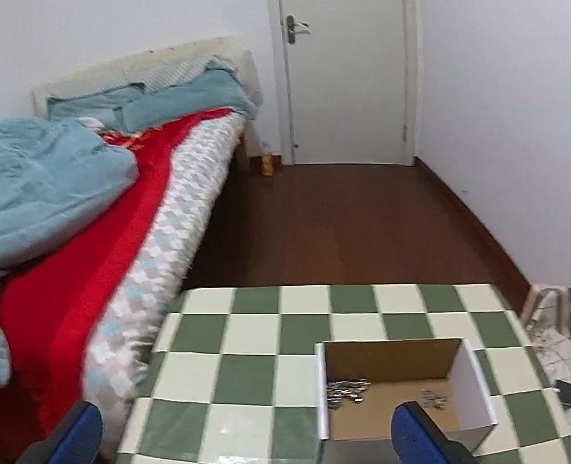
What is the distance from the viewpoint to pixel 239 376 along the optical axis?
405mm

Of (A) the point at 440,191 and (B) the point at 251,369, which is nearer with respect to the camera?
(B) the point at 251,369

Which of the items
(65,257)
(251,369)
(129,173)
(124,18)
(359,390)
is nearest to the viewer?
(359,390)

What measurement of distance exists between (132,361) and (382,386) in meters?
0.339

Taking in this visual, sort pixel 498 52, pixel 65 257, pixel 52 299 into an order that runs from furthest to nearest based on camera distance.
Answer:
pixel 498 52 > pixel 65 257 > pixel 52 299

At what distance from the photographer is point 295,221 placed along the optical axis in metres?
1.711

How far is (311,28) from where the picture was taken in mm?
1948

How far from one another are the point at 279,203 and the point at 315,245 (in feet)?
1.510

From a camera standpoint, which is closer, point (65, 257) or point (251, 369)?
point (251, 369)

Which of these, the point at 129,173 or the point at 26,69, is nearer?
the point at 129,173

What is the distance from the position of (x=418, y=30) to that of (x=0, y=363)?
8.333 ft

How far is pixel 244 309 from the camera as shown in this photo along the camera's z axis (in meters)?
0.516

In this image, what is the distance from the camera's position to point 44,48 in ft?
6.021

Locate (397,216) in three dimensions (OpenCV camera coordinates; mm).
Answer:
(576, -96, 1749)

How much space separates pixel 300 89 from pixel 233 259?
1.316m

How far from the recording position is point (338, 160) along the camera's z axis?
7.925 feet

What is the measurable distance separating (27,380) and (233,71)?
2.004 m

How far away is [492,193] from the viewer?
4.648 feet

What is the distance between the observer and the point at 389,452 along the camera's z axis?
0.892ft

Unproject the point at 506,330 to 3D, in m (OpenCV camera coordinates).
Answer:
(0.350, 0.132, 0.455)

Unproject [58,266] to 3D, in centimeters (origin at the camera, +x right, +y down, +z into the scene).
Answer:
(-41.3, 4.6, 54.4)

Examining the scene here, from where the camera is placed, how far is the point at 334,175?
2248mm

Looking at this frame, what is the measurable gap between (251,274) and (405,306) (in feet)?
2.909
